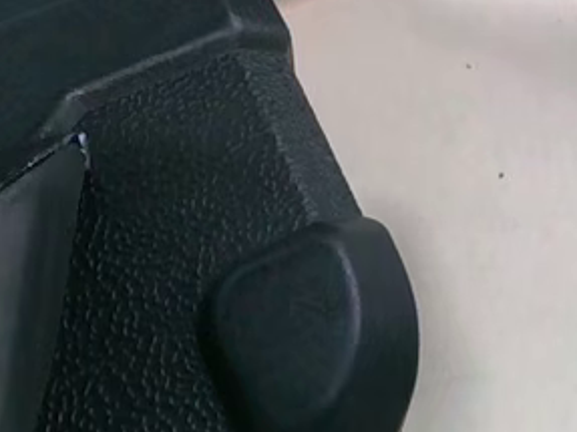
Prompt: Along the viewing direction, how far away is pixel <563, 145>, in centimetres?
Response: 17.0 centimetres.

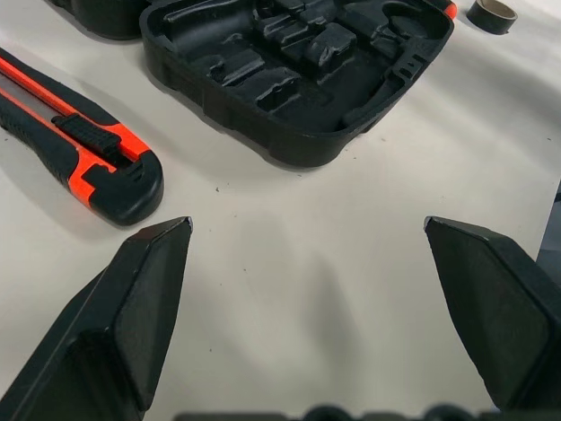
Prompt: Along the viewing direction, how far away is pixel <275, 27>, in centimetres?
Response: 22.5 centimetres.

